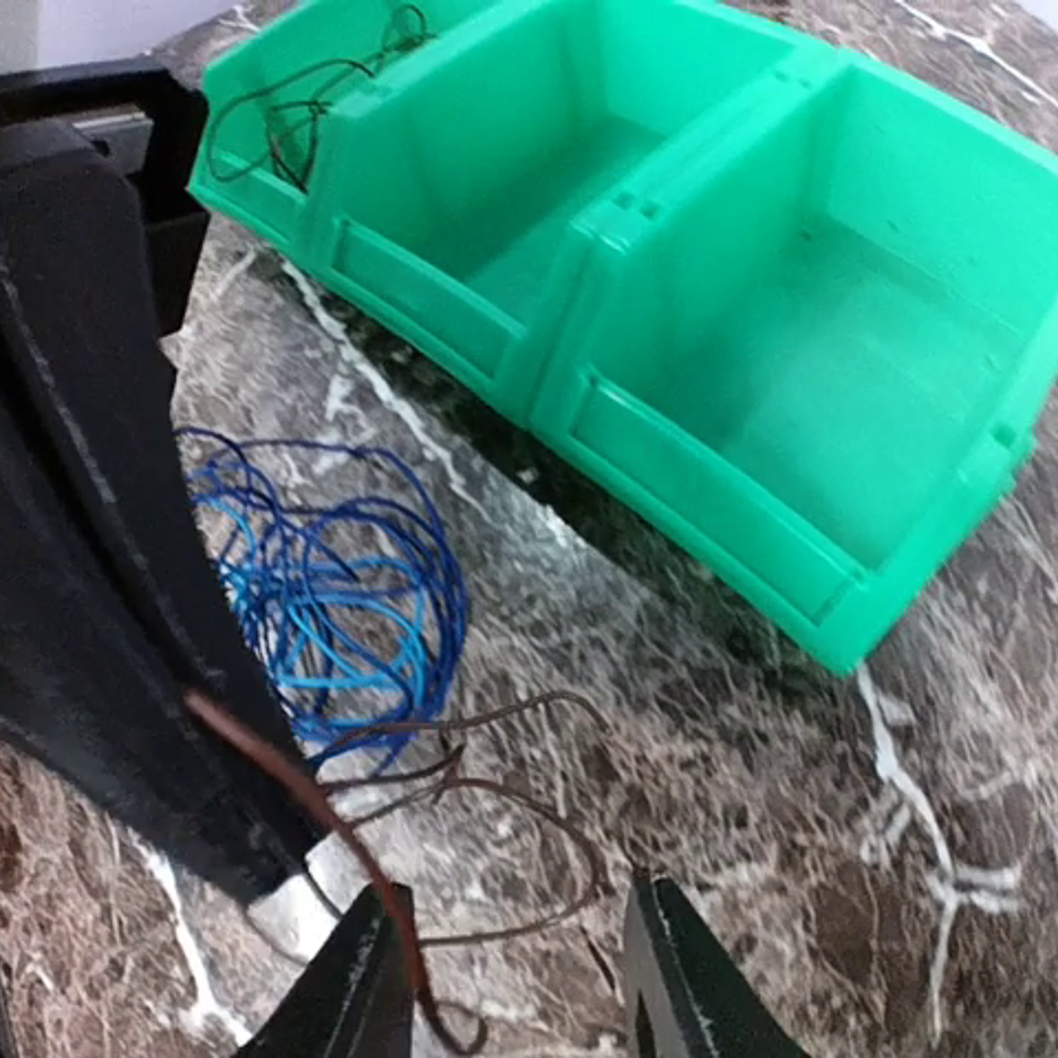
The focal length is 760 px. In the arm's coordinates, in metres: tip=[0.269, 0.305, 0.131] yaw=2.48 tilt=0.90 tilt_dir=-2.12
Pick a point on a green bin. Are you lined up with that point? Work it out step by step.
Green bin: pixel (825, 574)
Going straight down, the gripper lands at: (580, 889)
Gap right in the picture ≈ 0.069 m
Gap up in the picture ≈ 0.075 m
Picture right, in the arm's axes = (cos(yaw), sin(yaw)) = (cos(2.48), sin(2.48)) = (-0.789, 0.614)
Picture up, in the arm's axes = (-sin(yaw), cos(yaw)) = (-0.614, -0.789)
Move = gap right × picture right + gap up × picture up = 0.069 × (-0.789, 0.614) + 0.075 × (-0.614, -0.789) = (-0.100, -0.017) m
Goal = tip + move = (0.269, 0.305) + (-0.100, -0.017) = (0.169, 0.288) m
Distance to move = √((-0.100)² + (-0.017)²) = 0.101 m
Lined up (within 0.02 m)? 0.101 ≥ 0.02, so no
